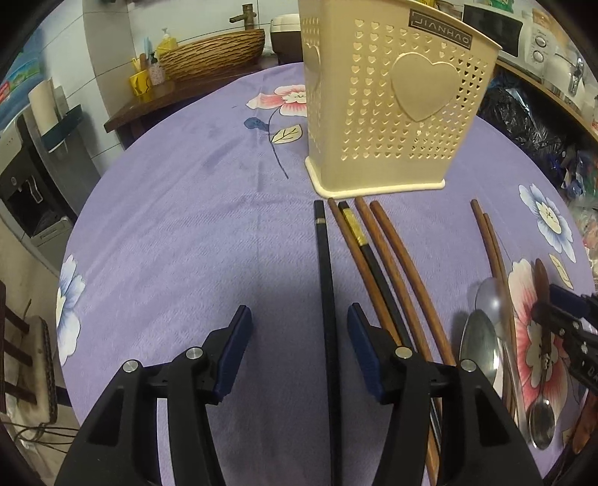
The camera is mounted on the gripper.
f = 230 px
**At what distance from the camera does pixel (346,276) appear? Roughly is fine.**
14 cm

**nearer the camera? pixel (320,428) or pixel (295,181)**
pixel (320,428)

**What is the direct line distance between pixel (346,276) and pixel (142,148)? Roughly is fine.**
32 cm

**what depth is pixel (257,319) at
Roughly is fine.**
12 cm

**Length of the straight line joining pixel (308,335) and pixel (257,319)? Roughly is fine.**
3 cm

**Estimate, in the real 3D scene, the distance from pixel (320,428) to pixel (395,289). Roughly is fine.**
9 cm

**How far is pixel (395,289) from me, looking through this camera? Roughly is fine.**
13 cm

